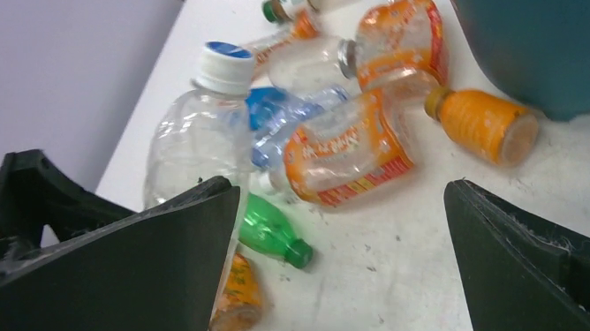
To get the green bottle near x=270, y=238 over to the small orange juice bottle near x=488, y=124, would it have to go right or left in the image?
right

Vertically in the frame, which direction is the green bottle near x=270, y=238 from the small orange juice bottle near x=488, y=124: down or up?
down

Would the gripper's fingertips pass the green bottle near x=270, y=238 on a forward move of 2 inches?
No.

